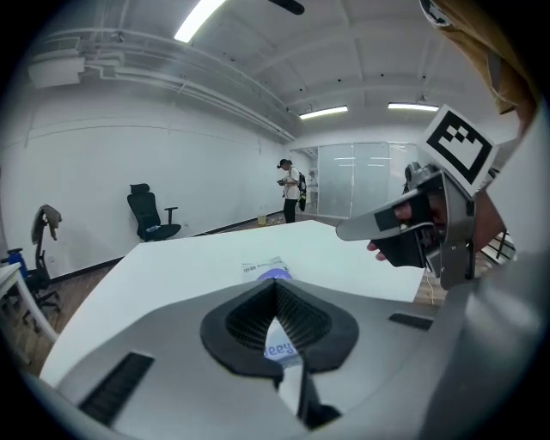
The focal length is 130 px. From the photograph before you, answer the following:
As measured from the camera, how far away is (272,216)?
431.3cm

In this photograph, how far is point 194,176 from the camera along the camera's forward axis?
2172 mm

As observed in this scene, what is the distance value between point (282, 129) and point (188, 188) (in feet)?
9.795

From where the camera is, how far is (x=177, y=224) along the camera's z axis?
1777 mm

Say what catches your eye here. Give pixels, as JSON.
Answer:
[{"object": "office chair", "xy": [151, 213]}, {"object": "pack", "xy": [268, 271]}, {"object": "standing person", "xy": [292, 186]}]

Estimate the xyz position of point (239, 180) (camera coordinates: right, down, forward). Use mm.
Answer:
(-849, -933, 3086)

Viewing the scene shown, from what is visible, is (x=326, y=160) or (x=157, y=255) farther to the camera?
(x=326, y=160)

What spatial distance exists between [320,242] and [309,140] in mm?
4482

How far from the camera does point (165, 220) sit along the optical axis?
183.0cm

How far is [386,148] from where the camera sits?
8.904 ft

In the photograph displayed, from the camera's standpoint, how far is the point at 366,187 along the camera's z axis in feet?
10.811

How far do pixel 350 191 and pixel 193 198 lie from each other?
4108 millimetres

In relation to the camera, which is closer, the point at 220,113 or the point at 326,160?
the point at 220,113

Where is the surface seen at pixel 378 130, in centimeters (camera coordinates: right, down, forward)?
(302.7, -252.7, 269.2)

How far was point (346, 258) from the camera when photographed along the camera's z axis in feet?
1.121

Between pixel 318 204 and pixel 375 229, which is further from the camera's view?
pixel 318 204

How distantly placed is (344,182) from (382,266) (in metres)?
4.022

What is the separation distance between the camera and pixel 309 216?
4321 millimetres
